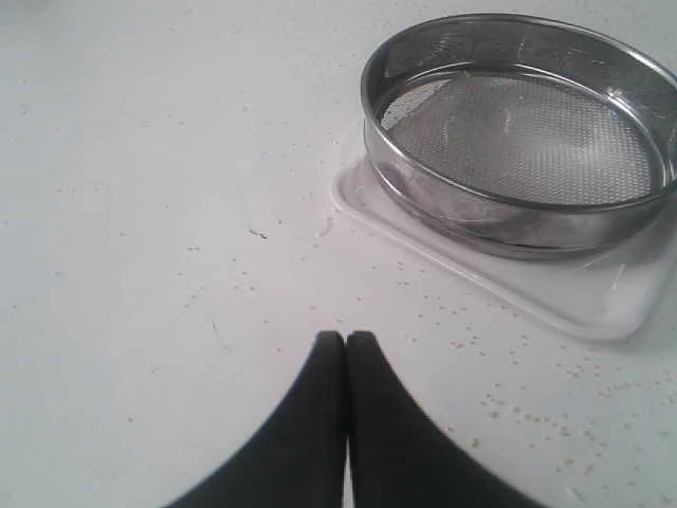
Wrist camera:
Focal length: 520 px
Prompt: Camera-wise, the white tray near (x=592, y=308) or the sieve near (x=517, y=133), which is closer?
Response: The white tray is closest.

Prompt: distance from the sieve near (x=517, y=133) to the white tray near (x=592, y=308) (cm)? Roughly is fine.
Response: Best guess: 15 centimeters.

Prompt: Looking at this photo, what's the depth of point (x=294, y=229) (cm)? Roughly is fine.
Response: Estimated at 32 centimeters.

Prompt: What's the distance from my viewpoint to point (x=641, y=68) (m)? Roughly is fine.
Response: Roughly 0.35 meters from the viewpoint.

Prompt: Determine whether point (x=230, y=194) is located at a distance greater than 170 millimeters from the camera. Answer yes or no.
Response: Yes

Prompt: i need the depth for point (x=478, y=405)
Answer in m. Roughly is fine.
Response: It's 0.24 meters away.

